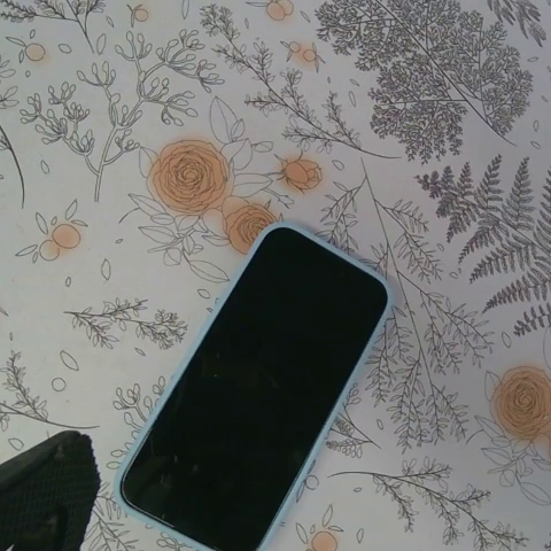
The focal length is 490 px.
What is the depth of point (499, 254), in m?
0.276
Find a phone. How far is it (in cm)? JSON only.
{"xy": [232, 435], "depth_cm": 23.1}
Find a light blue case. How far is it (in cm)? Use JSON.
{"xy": [131, 510], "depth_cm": 22.0}
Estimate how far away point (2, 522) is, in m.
0.072
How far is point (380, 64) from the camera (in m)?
0.275
